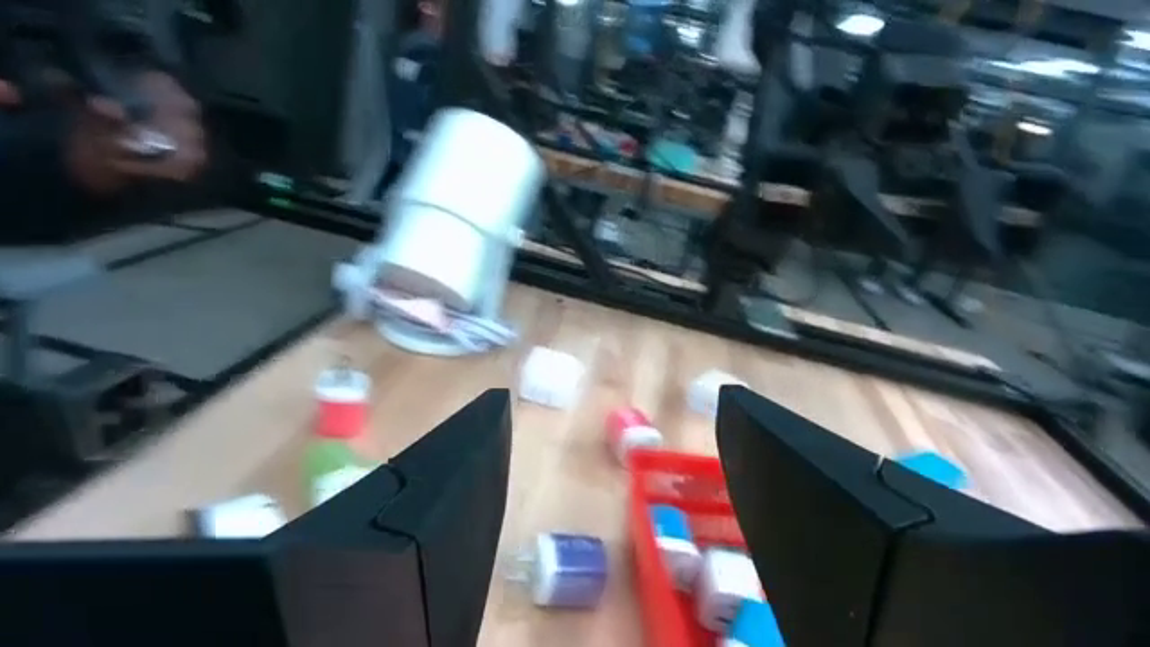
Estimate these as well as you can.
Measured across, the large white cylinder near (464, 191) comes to 4.4 inches.
